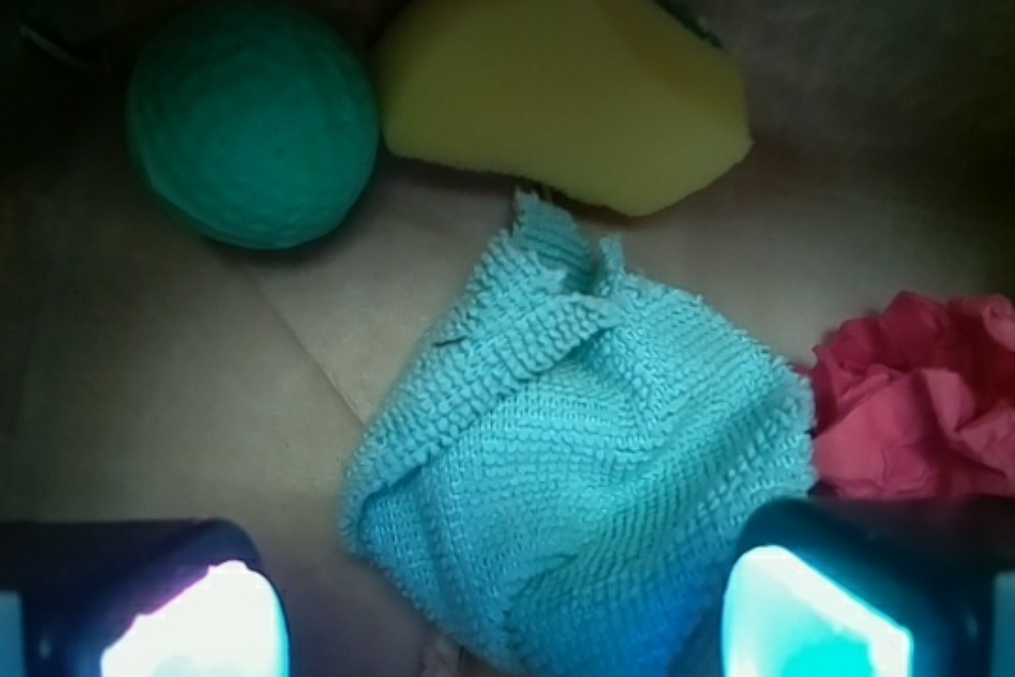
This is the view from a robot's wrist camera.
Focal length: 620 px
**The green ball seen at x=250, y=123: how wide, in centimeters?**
4.0 centimeters

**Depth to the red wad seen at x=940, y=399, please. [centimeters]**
8.5 centimeters

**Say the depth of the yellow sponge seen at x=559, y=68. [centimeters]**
10.4 centimeters

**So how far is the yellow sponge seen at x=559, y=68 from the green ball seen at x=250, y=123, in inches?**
2.0 inches

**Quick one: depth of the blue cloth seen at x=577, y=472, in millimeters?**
99 millimeters

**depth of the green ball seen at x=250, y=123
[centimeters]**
9.4 centimeters

